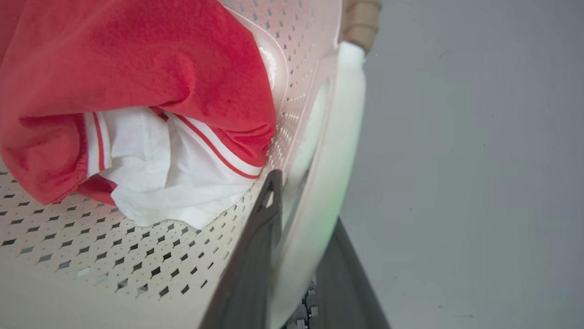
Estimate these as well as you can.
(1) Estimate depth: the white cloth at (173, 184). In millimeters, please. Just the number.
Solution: 192
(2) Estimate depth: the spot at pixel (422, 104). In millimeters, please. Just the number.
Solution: 430
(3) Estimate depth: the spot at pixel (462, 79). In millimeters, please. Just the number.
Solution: 432
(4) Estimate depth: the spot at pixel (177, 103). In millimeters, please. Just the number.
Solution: 157
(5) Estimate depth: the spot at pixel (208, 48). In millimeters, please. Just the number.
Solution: 171
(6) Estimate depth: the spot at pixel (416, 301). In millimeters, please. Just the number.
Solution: 450
